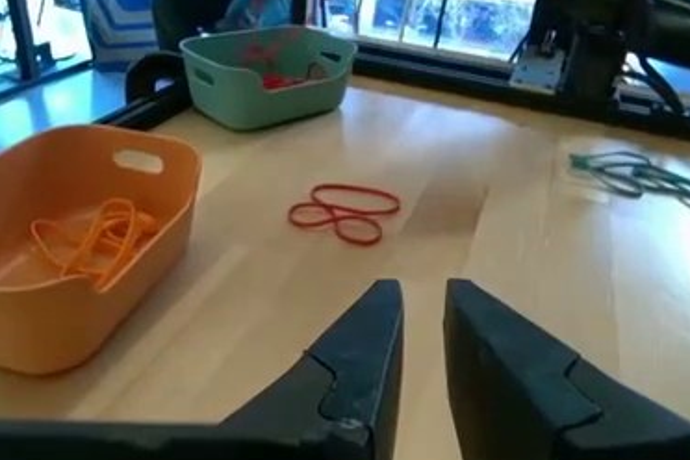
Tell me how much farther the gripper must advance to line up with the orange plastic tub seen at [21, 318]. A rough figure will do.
115 millimetres
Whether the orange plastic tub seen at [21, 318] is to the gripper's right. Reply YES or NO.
NO
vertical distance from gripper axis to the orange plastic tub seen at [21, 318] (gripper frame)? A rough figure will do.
Down by 71 millimetres
